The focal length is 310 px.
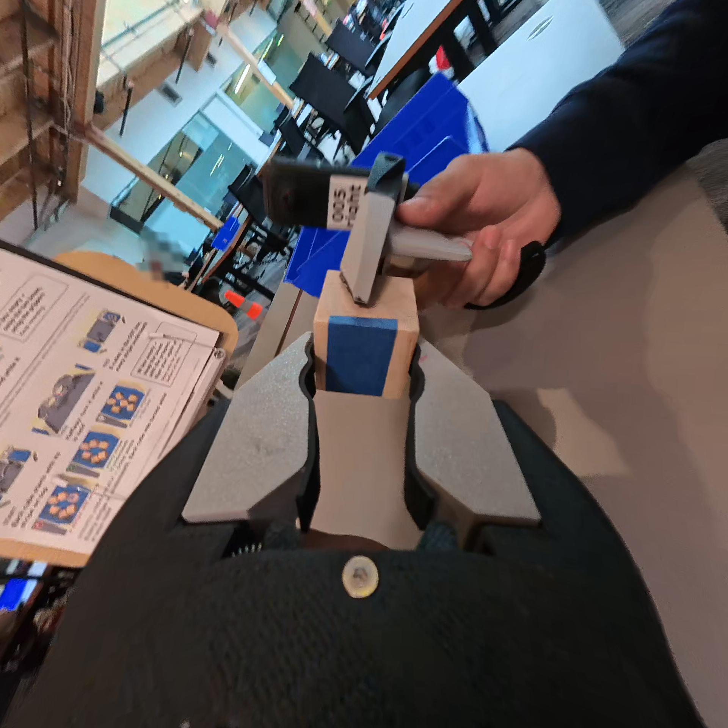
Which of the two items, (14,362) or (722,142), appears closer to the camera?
(14,362)

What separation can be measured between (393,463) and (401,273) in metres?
0.171

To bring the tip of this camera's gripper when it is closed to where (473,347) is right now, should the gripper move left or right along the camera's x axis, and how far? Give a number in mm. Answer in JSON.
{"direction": "right", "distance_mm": 100}

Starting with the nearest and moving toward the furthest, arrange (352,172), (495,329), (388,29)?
1. (352,172)
2. (495,329)
3. (388,29)

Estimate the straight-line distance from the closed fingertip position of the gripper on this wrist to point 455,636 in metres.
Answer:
0.122

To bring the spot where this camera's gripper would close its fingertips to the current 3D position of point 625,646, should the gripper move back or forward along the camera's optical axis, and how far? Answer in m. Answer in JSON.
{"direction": "back", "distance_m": 0.107}

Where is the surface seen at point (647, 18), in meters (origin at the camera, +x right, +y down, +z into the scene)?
(1.314, -1.604, 1.416)

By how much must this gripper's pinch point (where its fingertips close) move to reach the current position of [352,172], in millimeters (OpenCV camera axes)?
(-8, -125, 70)

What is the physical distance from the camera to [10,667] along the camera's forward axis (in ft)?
4.152

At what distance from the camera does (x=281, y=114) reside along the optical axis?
10.820 feet

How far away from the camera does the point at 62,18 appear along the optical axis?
345.0 cm

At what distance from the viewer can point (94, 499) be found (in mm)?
333

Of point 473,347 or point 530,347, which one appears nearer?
point 530,347

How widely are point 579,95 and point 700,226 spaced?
0.117 metres

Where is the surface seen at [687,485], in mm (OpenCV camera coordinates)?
(157, 59, 148)

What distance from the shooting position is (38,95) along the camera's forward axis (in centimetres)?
415.7

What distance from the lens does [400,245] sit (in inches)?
5.46

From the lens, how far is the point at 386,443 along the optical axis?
298 millimetres

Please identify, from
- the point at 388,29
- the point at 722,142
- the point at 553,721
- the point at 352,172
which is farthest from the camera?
the point at 388,29

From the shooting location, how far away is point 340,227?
247 millimetres

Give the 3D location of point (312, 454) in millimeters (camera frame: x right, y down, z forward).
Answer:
(-13, 22, 75)

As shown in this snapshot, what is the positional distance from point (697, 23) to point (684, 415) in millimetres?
241

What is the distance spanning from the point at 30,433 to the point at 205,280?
324.8 cm

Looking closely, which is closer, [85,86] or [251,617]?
[251,617]

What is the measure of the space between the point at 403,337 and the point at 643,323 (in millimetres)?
182

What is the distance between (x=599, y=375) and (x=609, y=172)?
138 mm

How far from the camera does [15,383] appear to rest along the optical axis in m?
0.333
